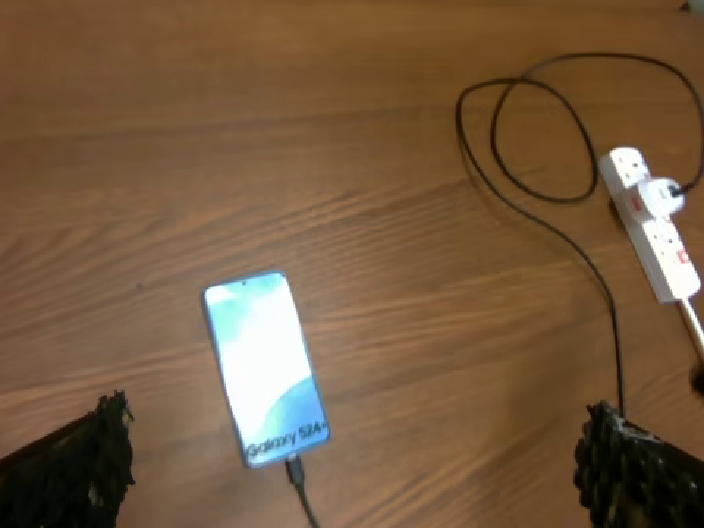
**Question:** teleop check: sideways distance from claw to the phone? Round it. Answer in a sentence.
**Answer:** The side-to-side move that centers the gripper on the phone is 8 cm to the left.

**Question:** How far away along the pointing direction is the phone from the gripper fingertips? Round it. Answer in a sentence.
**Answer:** The phone lies ahead of the gripper tips, along the gripper axis, by 25 cm.

